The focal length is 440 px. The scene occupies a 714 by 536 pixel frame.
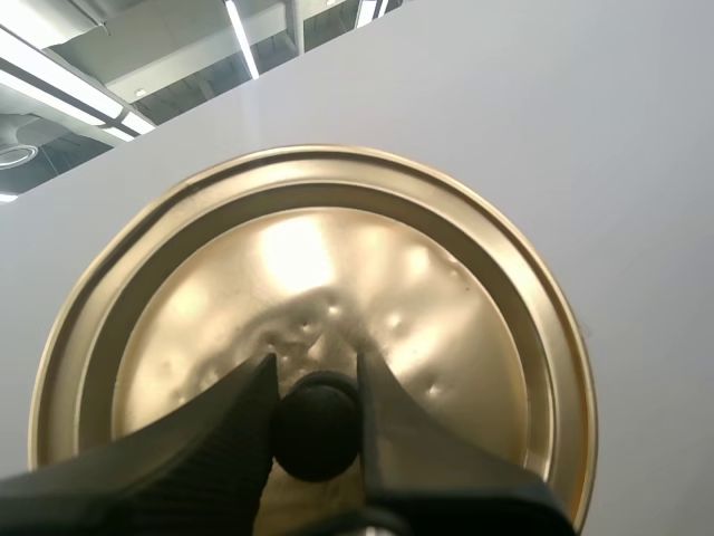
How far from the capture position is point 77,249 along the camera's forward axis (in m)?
0.247

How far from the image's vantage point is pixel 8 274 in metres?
0.243

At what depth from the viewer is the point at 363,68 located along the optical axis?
28.2 centimetres

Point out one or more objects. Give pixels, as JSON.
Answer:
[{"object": "lid", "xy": [446, 280]}]

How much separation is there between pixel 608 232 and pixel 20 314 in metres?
0.345

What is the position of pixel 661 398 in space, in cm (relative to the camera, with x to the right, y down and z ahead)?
(16.8, 7.5, 24.4)

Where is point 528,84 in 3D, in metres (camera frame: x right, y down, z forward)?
(0.108, -0.121, 0.286)

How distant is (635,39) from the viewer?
29.5cm

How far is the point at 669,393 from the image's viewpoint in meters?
0.244

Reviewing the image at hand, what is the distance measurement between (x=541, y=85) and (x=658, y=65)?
3.30 inches

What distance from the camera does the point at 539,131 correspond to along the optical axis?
278mm

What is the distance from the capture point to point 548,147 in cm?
27.6

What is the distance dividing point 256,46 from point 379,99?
21.6 cm

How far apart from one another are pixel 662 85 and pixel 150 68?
0.460 m

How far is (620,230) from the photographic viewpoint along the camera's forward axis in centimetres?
26.5
